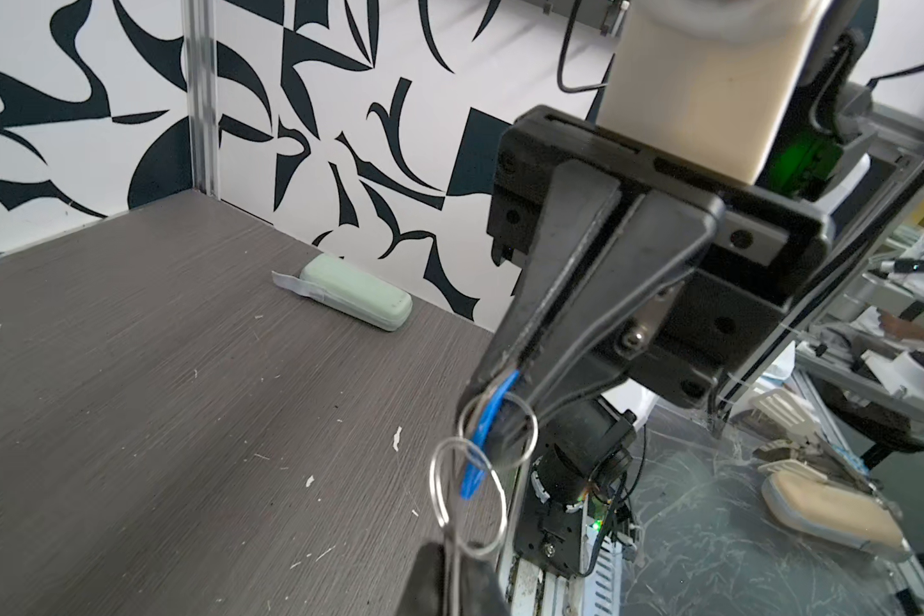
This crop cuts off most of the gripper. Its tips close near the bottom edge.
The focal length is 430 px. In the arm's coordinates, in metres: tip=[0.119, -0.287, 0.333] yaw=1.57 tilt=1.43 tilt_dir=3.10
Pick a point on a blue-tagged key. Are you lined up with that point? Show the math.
Blue-tagged key: at (486, 423)
Going straight down, the gripper lands at: (445, 573)
Error right in the picture ≈ 0.003 m
Error up in the picture ≈ 0.021 m
Picture right, in the arm's axes = (cos(yaw), sin(yaw)) = (cos(1.57), sin(1.57)) = (0.001, 1.000)
Picture up, in the arm's axes = (-sin(yaw), cos(yaw)) = (-1.000, 0.001)
Move = error right × picture right + error up × picture up = 0.003 × (0.001, 1.000) + 0.021 × (-1.000, 0.001) = (-0.021, 0.003) m
Target = tip + move = (0.119, -0.287) + (-0.021, 0.003) = (0.098, -0.284) m
Length of the move = √((-0.021)² + 0.003²) = 0.021 m
Lined up (within 0.02 m)? 0.021 ≥ 0.02, so no
